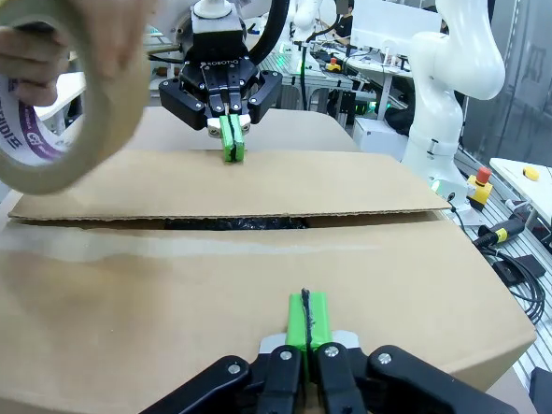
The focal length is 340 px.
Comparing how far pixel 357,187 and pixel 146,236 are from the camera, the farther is pixel 357,187.
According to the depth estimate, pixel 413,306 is 16.7 centimetres from the camera.
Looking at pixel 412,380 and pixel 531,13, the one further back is pixel 531,13.
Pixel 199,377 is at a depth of 8.9 centimetres.
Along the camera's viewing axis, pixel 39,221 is 19.4 centimetres out.
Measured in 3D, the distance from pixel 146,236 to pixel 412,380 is 16.6 centimetres.
